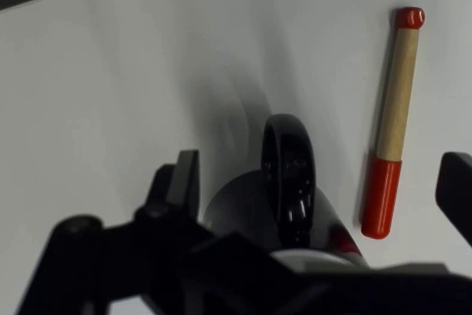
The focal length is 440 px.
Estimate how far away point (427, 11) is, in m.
0.267
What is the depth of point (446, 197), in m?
0.156
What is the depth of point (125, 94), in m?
0.276
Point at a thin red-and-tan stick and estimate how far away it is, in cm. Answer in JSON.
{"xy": [394, 121], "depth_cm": 26.3}
